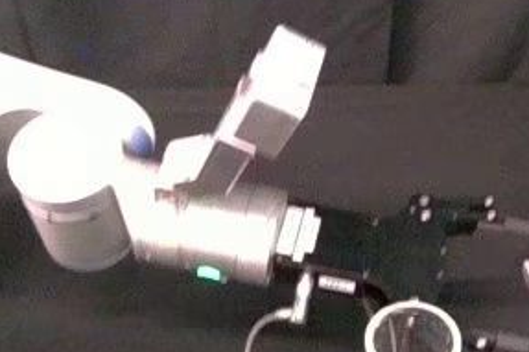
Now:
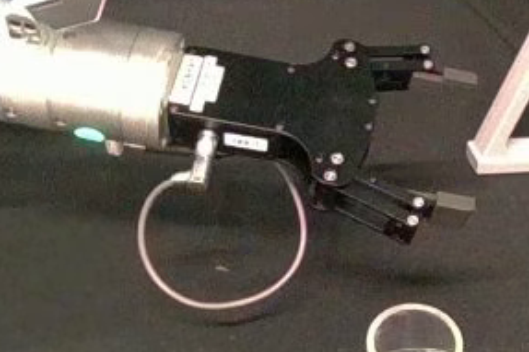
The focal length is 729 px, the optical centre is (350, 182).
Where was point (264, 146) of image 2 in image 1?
[352, 288]
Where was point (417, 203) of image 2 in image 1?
[480, 343]
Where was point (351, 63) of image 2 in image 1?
[425, 216]
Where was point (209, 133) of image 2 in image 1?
[307, 276]
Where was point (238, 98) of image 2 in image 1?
[332, 247]
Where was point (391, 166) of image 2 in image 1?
[454, 284]
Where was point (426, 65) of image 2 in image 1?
[490, 215]
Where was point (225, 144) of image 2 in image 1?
[320, 286]
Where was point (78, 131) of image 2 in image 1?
[200, 270]
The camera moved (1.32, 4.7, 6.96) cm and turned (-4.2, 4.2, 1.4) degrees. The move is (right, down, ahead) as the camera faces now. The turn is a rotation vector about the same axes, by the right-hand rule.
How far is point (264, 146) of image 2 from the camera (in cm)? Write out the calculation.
Match in image 1: (352, 288)
Lens distortion: small
With the camera's turn undone = (352, 288) rotated by (4.2, -4.2, -1.4) degrees = (301, 235)
Shift in y = 235 - 146 = 89 px
Pixels from centre = 235 - 182 = 53 px
Depth = (focal length * move down - pixels from centre * move ahead) / shift = (729 * 4.7 - 53 * 6.96) / 89 = (3426.3 - 368.88) / 89 = 3057.42 / 89 = 34.4 cm
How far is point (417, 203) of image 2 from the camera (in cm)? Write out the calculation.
Match in image 1: (480, 343)
Lens distortion: small
With the camera's turn undone = (480, 343) rotated by (4.2, -4.2, -1.4) degrees = (427, 284)
Shift in y = 284 - 203 = 81 px
Pixels from centre = 284 - 182 = 102 px
Depth = (focal length * move down - pixels from centre * move ahead) / shift = (729 * 4.7 - 102 * 6.96) / 81 = (3426.3 - 709.92) / 81 = 2716.38 / 81 = 33.5 cm
